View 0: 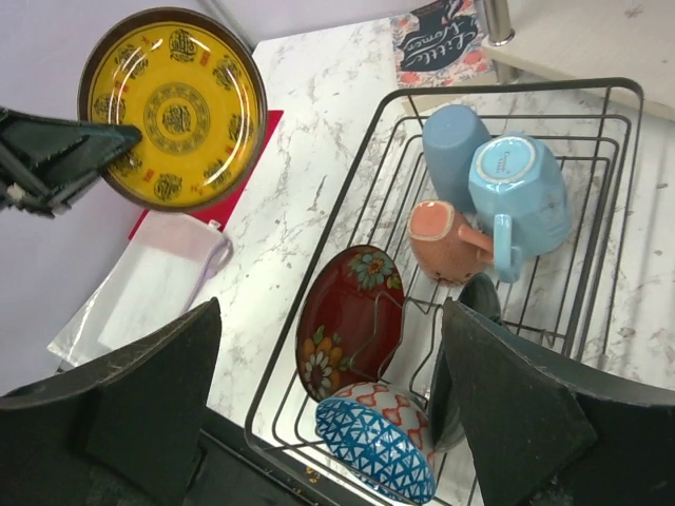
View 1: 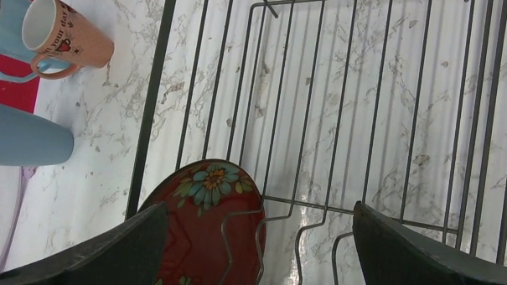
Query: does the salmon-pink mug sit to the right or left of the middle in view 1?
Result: left
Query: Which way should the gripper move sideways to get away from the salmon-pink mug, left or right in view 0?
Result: left
